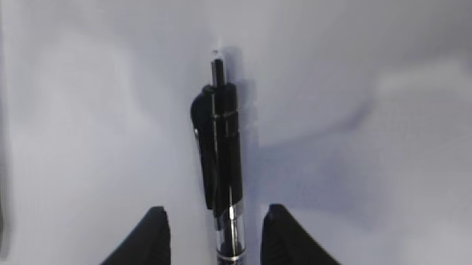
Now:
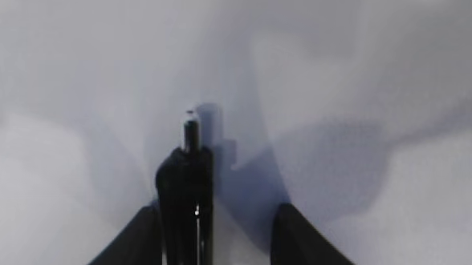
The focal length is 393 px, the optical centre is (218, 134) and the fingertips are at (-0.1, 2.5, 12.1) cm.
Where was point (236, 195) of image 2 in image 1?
[259, 131]
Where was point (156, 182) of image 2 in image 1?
[192, 115]
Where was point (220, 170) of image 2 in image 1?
[243, 104]
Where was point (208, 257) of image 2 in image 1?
[237, 175]
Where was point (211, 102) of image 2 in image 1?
[234, 46]
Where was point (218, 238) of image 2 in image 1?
[246, 163]
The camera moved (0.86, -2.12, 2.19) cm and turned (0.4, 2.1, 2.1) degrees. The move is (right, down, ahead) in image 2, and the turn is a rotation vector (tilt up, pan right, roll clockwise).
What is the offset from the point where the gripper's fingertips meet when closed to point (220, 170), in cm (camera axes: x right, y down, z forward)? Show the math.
In image 1: (243, 104)
Lens distortion: small
With the camera's turn undone = (243, 104) rotated by (-0.4, -2.1, -2.1) degrees = (227, 106)
Shift in y = 106 - 170 = -64 px
Pixels from centre = 106 - 134 = -28 px
Depth = (focal length · move down - pixels from centre · move ahead) / shift = (393 · (-2.12) - (-28) · 2.19) / (-64) = (-833.16 - (-61.32)) / (-64) = -771.84 / (-64) = 12.1 cm
Right of the camera = (x - centre x) · depth / focal length = (220 - 218) · 12.1 / 393 = 0.1 cm
Down from the camera = (y - centre y) · depth / focal length = (170 - 134) · 12.1 / 393 = 1.1 cm
From the fingertips = (right, down, depth) - fingertips = (0.1, 1.1, 12.1) - (-0.1, 2.5, 12.1) = (0.2, -1.4, 0.0) cm
Would the fingertips close on that exact spot? maybe
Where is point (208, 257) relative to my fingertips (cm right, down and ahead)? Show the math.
In image 1: (237, 175)
Lens distortion: small
With the camera's turn undone = (237, 175) rotated by (-0.4, -2.1, -2.1) degrees = (224, 177)
Shift in y = 177 - 257 = -80 px
Pixels from centre = 177 - 134 = 43 px
Depth = (focal length · move down - pixels from centre · move ahead) / shift = (393 · (-2.12) - 43 · 2.19) / (-80) = (-833.16 - 94.17) / (-80) = -927.33 / (-80) = 11.6 cm
Right of the camera = (x - centre x) · depth / focal length = (208 - 218) · 11.6 / 393 = -0.3 cm
Down from the camera = (y - centre y) · depth / focal length = (257 - 134) · 11.6 / 393 = 3.6 cm
From the fingertips = (right, down, depth) - fingertips = (-0.3, 3.6, 11.6) - (-0.1, 2.5, 12.1) = (-0.2, 1.1, -0.5) cm
Would the fingertips close on that exact spot? yes
